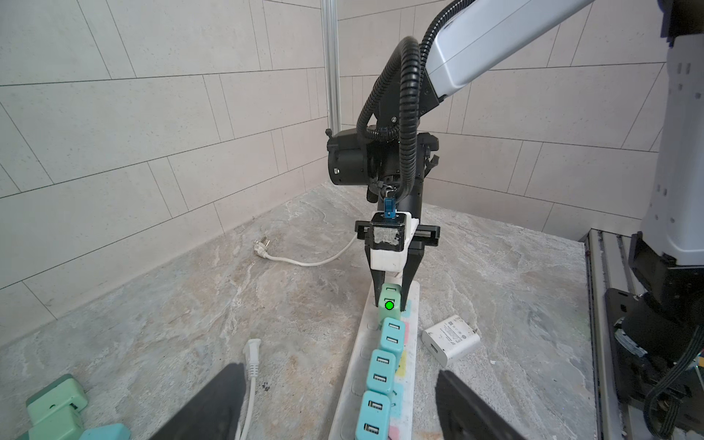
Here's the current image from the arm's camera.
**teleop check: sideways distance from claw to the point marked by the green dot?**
The left/right gap between the gripper fingers and the point marked by the green dot measures 5.9 centimetres right.

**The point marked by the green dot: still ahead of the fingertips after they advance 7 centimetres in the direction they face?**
Yes.

